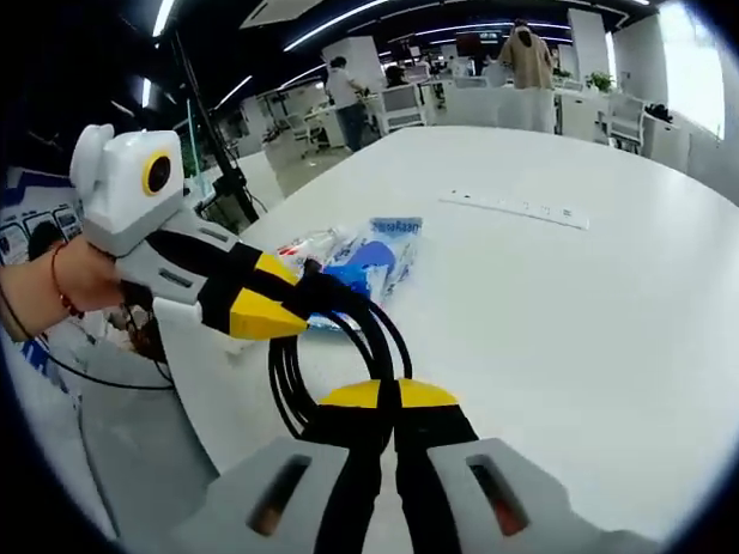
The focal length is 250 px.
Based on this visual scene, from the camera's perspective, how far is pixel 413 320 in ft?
0.96

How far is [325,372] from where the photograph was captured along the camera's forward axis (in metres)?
0.27

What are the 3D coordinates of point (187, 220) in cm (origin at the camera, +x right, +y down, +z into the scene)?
(-13.7, -4.0, 15.0)

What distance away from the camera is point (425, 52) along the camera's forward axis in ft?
7.43

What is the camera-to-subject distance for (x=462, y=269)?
0.32 meters

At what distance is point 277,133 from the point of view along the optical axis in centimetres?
451.0

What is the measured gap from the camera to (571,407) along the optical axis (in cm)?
15.7

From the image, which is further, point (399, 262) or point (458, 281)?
point (399, 262)

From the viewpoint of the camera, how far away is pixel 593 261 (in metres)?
0.25

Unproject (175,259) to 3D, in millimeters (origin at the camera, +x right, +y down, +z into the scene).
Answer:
(-134, -11, 136)

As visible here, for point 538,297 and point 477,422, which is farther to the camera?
point 538,297

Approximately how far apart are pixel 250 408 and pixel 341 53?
549.4 centimetres

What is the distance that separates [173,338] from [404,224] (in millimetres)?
515

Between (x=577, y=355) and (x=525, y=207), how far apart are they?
289mm

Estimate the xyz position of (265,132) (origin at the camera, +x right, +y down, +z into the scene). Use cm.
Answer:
(-230.0, -308.7, 448.0)

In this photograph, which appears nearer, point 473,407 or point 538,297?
point 473,407

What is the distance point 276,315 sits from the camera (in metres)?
0.14

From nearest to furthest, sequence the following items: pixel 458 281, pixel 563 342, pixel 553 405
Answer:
pixel 553 405, pixel 563 342, pixel 458 281

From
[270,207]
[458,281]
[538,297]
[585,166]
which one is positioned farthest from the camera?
[270,207]

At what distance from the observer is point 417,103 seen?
2.30 m

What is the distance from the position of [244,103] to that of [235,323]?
19.371ft

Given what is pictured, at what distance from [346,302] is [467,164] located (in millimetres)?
567
